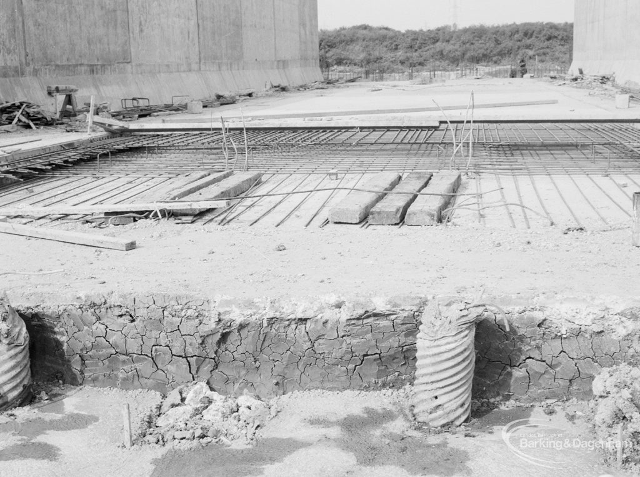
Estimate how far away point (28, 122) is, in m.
13.68
